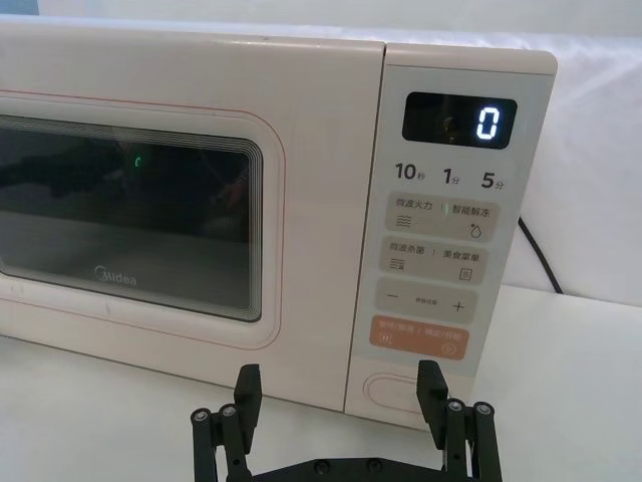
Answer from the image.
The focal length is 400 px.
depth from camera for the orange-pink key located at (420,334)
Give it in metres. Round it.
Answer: Roughly 0.24 metres.
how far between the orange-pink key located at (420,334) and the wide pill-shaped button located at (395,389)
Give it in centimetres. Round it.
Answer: Roughly 5 centimetres in a straight line.
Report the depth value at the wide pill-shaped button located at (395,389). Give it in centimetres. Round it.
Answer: The camera is 26 centimetres from the wide pill-shaped button located at (395,389).
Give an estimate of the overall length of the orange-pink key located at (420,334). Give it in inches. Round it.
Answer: 2 inches or so.
